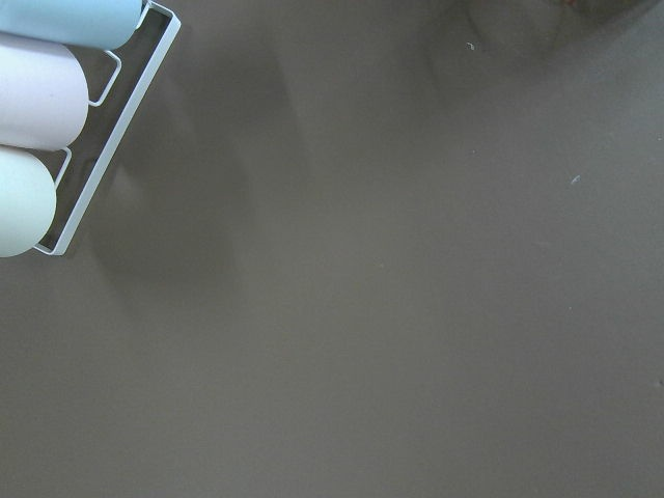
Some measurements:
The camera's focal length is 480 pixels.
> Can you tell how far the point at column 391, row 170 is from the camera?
It's about 39.2cm away.
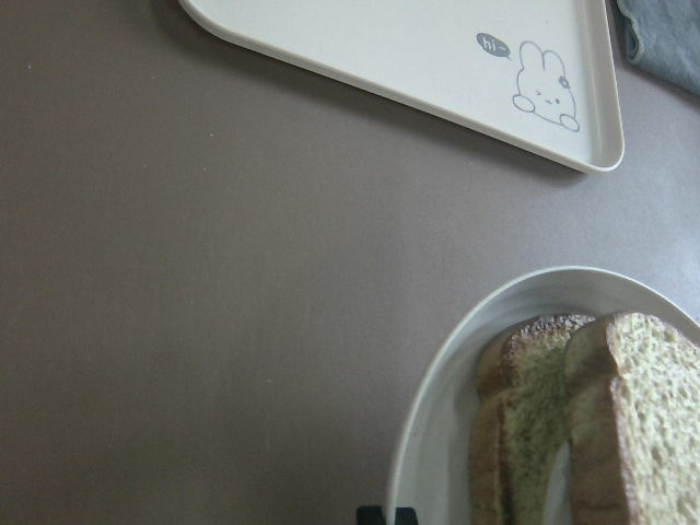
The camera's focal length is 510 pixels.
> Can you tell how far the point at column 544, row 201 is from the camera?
It's about 32.3cm away.
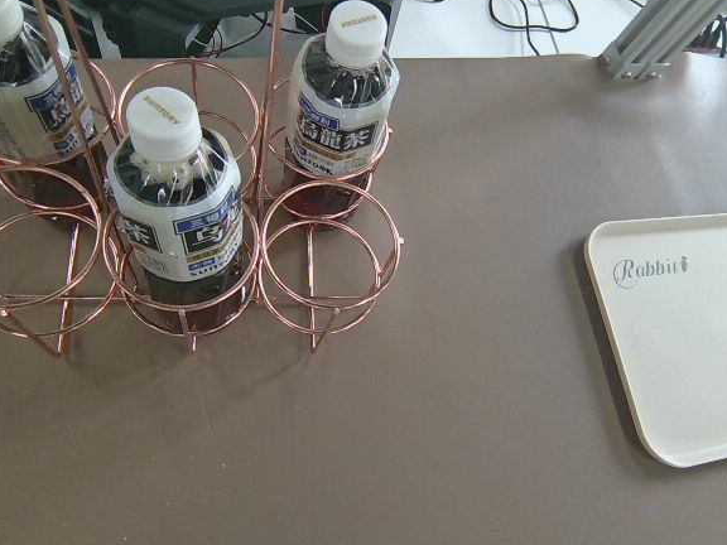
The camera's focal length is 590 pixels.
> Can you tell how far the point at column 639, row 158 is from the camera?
It's about 59.0cm away.
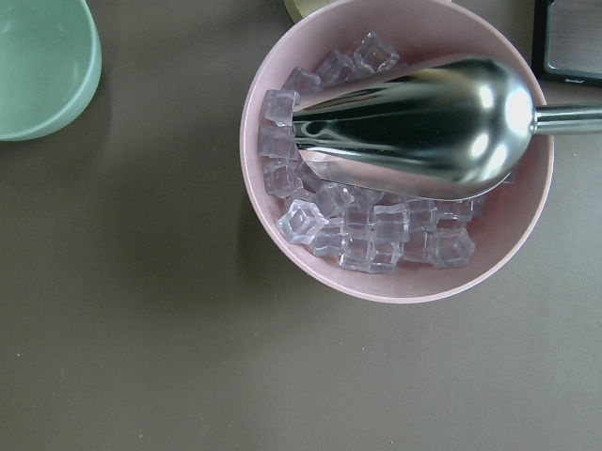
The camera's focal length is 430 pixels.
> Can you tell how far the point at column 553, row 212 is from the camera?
It's about 37.0cm away.
